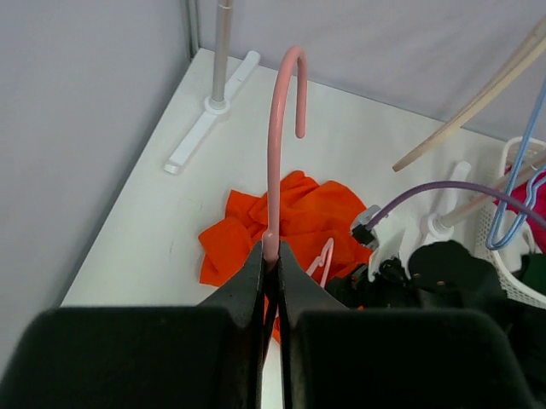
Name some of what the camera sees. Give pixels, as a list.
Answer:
- hanger [272,153]

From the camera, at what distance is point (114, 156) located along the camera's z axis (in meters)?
0.59

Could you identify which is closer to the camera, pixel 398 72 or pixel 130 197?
pixel 130 197

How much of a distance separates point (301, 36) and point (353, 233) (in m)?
0.52

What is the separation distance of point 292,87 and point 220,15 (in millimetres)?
298

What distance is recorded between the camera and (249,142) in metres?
0.70

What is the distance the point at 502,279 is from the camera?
583 mm

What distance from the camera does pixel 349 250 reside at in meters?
0.62

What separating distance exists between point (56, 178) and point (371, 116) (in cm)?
64.2

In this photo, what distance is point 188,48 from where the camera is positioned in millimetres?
790

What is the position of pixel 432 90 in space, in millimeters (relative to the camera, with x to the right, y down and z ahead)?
(357, -267, 757)

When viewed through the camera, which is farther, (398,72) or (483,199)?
(398,72)

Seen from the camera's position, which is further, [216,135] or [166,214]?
[216,135]

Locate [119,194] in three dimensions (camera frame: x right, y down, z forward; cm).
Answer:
(-28.7, -2.3, 61.0)

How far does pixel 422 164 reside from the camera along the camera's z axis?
741 mm

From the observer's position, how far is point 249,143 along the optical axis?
0.70m

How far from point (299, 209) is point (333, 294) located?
0.27 meters

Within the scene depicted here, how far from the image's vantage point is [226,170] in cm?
66.2
